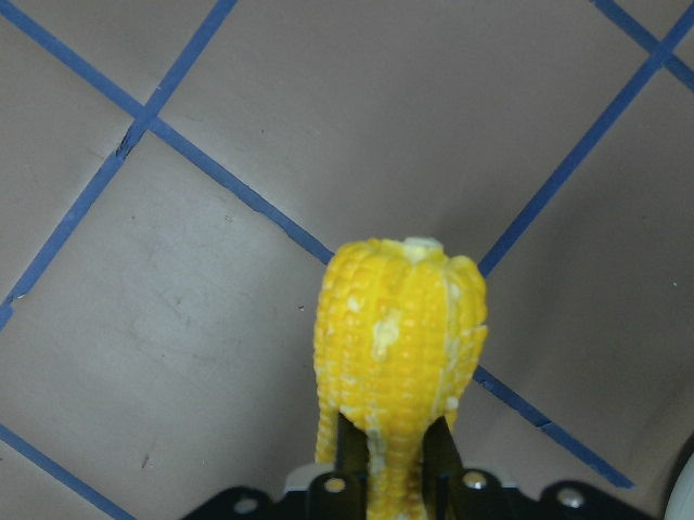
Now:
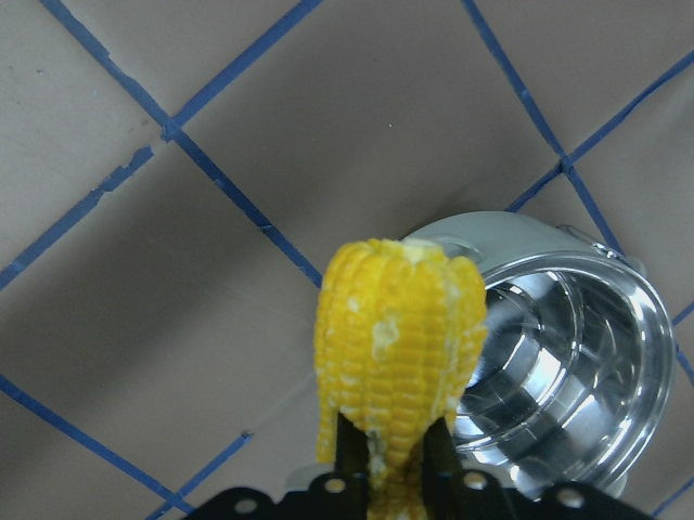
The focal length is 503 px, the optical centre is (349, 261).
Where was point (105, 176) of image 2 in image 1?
hidden
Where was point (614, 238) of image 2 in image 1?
out of view
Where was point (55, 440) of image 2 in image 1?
out of view
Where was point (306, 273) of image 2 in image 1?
[601, 473]
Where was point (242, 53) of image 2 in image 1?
[498, 247]
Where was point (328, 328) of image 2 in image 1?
moved
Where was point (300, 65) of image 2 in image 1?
[563, 245]
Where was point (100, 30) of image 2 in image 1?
hidden
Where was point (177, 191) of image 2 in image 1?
hidden
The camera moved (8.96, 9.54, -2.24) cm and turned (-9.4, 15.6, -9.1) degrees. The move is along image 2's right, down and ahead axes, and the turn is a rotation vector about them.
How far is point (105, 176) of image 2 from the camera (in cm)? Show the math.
Same point in image 1: hidden, so can't triangulate
Depth ≈ 37.0 cm
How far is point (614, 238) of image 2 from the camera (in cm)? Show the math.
Same point in image 1: out of view, so can't triangulate
Depth ≈ 49.4 cm
